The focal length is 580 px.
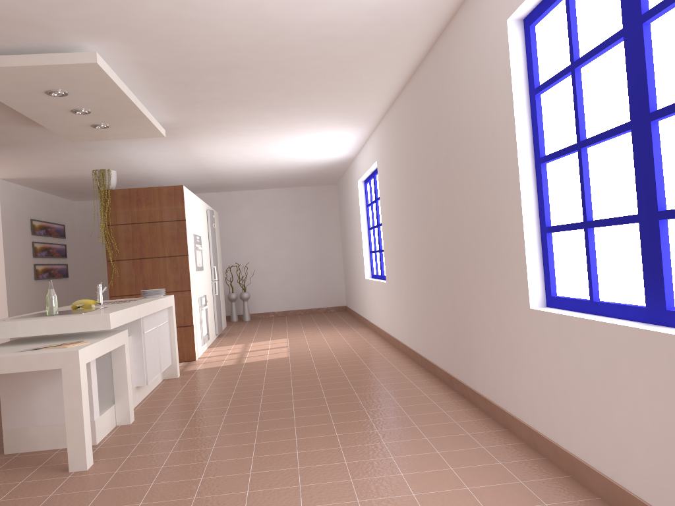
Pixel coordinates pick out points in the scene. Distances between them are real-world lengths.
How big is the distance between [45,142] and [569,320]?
5714mm

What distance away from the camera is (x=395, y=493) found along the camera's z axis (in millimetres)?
2518

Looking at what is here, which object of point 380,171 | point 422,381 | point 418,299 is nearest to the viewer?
point 422,381

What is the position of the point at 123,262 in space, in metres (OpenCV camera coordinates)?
(-2.40, 0.11, 6.56)

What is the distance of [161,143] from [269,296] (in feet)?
17.1

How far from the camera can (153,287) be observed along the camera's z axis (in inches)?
259

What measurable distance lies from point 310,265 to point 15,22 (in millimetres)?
8416

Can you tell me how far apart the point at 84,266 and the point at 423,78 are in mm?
8679

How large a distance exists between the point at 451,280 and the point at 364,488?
76.4 inches

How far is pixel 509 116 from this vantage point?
295cm

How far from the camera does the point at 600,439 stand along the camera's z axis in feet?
7.57

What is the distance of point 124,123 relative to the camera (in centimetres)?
514

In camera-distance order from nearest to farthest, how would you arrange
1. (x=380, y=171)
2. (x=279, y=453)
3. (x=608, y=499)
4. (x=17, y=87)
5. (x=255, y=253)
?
(x=608, y=499) → (x=279, y=453) → (x=17, y=87) → (x=380, y=171) → (x=255, y=253)

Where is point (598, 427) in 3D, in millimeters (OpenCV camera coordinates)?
(1034, 694, 2320)

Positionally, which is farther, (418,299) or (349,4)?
(418,299)

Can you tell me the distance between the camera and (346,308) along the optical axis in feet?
37.5

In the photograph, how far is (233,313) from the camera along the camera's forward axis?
11003 millimetres

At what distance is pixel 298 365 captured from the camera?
19.0 feet

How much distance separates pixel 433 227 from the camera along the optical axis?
457 cm

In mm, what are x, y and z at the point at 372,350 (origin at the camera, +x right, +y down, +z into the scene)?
(387, 1067, 6412)

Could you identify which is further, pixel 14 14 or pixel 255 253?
pixel 255 253

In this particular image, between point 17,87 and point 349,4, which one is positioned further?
point 17,87

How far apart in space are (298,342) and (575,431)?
523cm
